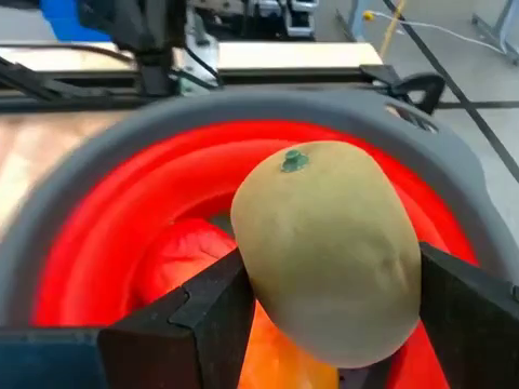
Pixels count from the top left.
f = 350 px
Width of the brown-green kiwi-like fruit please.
~4.2cm
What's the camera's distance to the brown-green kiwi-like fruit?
~7.4cm
